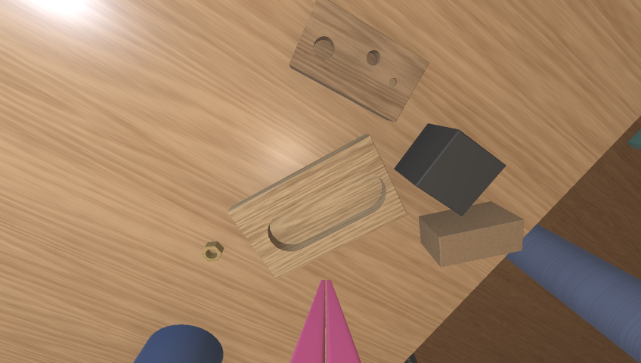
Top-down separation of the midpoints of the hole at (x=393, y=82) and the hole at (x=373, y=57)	0.022 metres
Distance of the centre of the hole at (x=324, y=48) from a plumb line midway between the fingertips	0.129 metres
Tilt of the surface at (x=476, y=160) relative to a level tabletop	0 degrees
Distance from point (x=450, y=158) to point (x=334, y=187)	0.096 metres
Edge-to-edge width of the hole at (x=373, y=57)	0.010 metres
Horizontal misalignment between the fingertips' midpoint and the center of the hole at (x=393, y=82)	0.120 metres
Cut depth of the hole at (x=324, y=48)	0.011 metres
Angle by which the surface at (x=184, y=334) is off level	90 degrees
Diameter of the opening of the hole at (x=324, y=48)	0.015 metres
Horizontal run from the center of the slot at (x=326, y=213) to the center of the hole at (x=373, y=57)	0.127 metres
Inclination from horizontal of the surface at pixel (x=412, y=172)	90 degrees
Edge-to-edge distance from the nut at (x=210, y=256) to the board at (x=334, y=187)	0.031 metres
